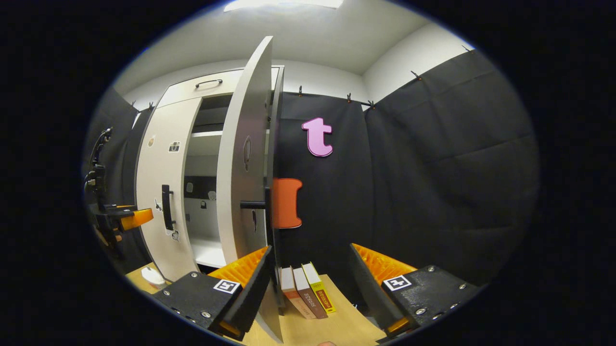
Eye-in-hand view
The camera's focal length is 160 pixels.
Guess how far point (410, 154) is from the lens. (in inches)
Looks like 28.0 in.
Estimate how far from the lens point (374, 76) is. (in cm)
146.0 cm or so.
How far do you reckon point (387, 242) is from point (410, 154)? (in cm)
It's about 60.6 cm.
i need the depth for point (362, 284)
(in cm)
It's 8.2 cm away.
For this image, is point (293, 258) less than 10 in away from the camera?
No
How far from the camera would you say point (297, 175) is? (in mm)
Maybe 855 mm.
